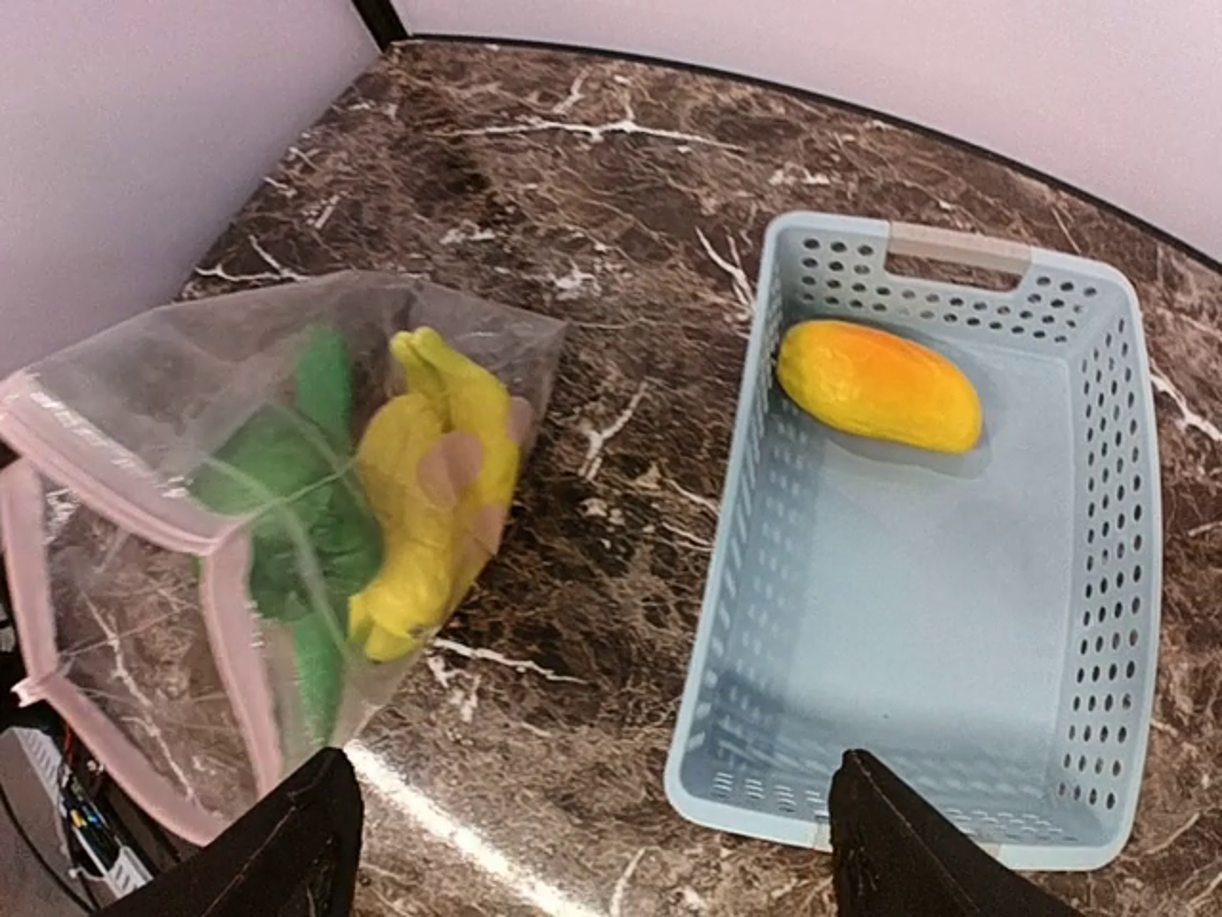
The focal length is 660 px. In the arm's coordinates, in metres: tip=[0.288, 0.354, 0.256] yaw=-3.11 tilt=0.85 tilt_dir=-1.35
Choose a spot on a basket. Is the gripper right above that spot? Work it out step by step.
Basket: at (940, 612)
Going straight down, the gripper lands at: (680, 742)
Gap right in the picture ≈ 0.136 m
Gap up in the picture ≈ 0.054 m
Picture right, in the arm's axes = (cos(yaw), sin(yaw)) = (cos(-3.11), sin(-3.11)) = (-1.000, -0.032)
Picture up, in the arm's axes = (-sin(yaw), cos(yaw)) = (0.032, -1.000)
Move = gap right × picture right + gap up × picture up = 0.136 × (-1.000, -0.032) + 0.054 × (0.032, -1.000) = (-0.134, -0.058) m
Goal = tip + move = (0.288, 0.354) + (-0.134, -0.058) = (0.154, 0.296) m
Distance to move = √((-0.134)² + (-0.058)²) = 0.146 m
Lined up (within 0.02 m)? 0.146 ≥ 0.02, so no
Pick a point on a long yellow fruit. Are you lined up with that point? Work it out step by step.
Long yellow fruit: at (871, 383)
Going straight down, the gripper lands at: (680, 742)
Gap right in the picture ≈ 0.103 m
Gap up in the picture ≈ 0.166 m
Picture right, in the arm's axes = (cos(yaw), sin(yaw)) = (cos(-3.11), sin(-3.11)) = (-1.000, -0.032)
Picture up, in the arm's axes = (-sin(yaw), cos(yaw)) = (0.032, -1.000)
Move = gap right × picture right + gap up × picture up = 0.103 × (-1.000, -0.032) + 0.166 × (0.032, -1.000) = (-0.098, -0.169) m
Goal = tip + move = (0.288, 0.354) + (-0.098, -0.169) = (0.190, 0.185) m
Distance to move = √((-0.098)² + (-0.169)²) = 0.195 m
Lined up (within 0.02 m)? 0.195 ≥ 0.02, so no
